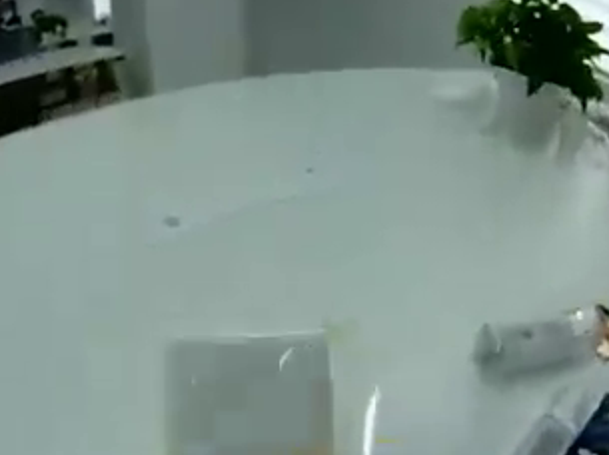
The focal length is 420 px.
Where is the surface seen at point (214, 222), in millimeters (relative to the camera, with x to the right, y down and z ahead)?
(-90, -5, 420)

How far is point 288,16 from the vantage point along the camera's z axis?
3.259 metres

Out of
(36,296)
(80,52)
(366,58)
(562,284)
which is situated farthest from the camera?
(366,58)

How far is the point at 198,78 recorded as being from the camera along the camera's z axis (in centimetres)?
262.0

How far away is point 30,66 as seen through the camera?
1908mm

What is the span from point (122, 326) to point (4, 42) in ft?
11.838

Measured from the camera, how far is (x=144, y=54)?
2358 mm

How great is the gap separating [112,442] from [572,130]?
1.028 metres

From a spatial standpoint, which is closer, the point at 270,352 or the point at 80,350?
the point at 270,352

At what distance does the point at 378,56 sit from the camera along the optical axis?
9.158 feet

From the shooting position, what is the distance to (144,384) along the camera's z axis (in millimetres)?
242

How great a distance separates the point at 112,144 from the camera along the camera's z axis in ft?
2.045

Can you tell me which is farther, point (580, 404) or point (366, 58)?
point (366, 58)

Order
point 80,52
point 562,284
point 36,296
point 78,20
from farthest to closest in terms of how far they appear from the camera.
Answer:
point 78,20
point 80,52
point 562,284
point 36,296

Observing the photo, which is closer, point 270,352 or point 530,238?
point 270,352

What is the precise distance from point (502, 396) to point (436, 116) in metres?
0.730

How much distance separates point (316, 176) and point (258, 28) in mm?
3567

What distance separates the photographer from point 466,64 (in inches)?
92.14

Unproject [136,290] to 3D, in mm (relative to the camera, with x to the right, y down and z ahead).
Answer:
(-135, 50, 321)

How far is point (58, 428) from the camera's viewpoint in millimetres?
203

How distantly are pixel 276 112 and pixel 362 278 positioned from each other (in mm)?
519

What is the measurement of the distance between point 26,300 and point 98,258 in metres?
0.080

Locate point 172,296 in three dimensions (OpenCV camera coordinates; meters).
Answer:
(-0.103, 0.054, 0.319)
